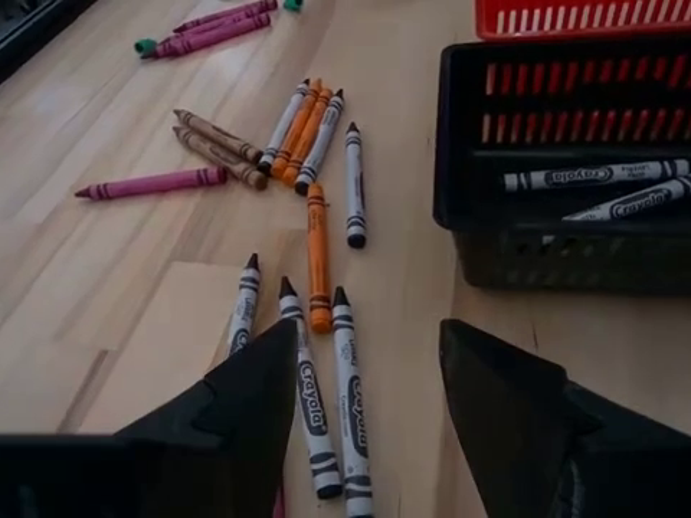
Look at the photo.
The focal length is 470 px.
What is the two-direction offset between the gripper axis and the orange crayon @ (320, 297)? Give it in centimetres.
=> left: 1.6 centimetres; down: 2.5 centimetres
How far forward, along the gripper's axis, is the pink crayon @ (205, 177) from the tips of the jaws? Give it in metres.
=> around 0.162 metres
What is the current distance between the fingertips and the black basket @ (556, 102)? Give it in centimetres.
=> around 17.0 centimetres
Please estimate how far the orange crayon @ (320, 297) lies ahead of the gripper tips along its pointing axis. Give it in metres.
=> around 0.082 metres
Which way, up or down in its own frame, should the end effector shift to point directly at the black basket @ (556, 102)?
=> up
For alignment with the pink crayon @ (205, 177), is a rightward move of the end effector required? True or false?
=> false
